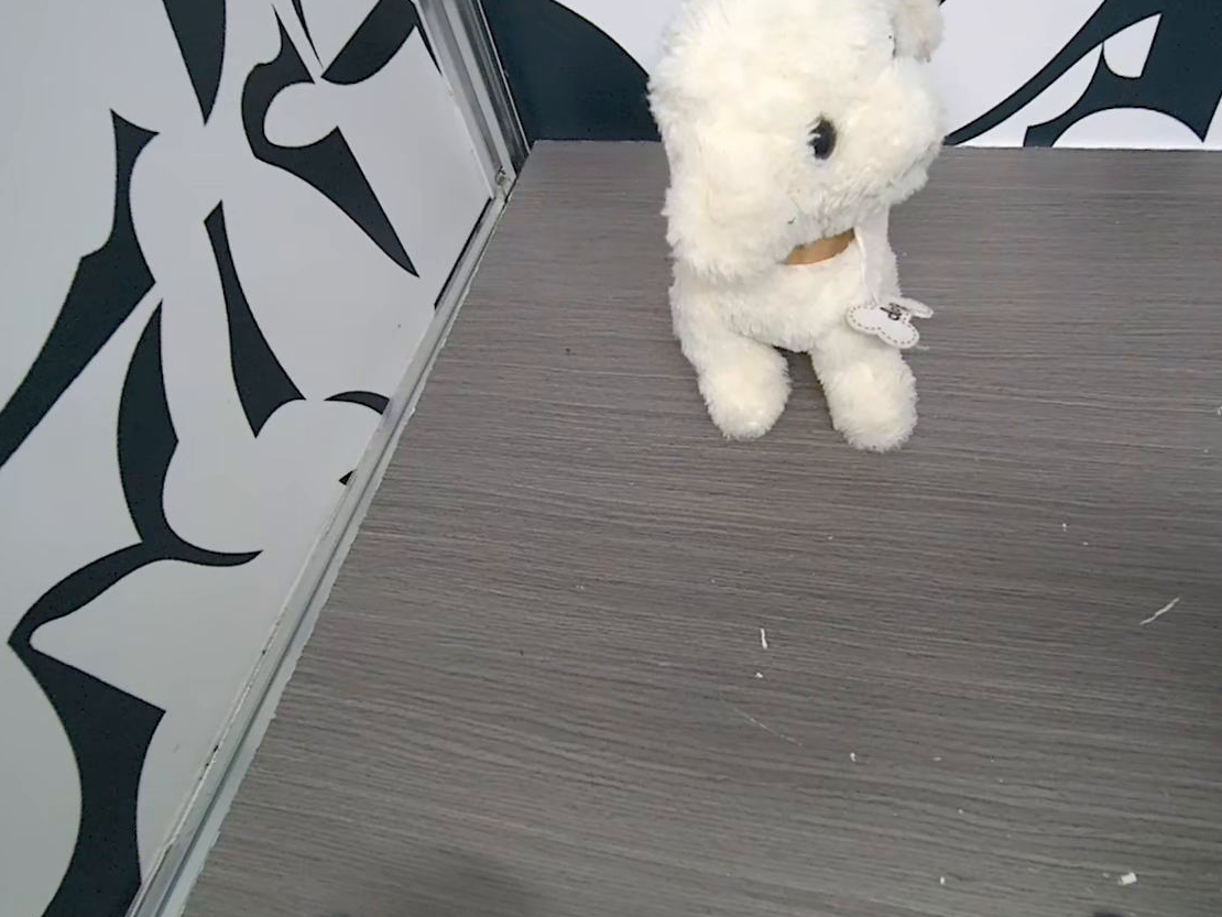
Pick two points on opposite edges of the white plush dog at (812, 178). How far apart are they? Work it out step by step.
Actual size ≈ 10.3 cm
Edge pixels: (670, 178), (925, 178)
Apparent size = 925 - 670 = 255 px
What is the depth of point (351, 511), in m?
0.49
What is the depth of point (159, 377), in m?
0.38
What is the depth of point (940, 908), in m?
0.30
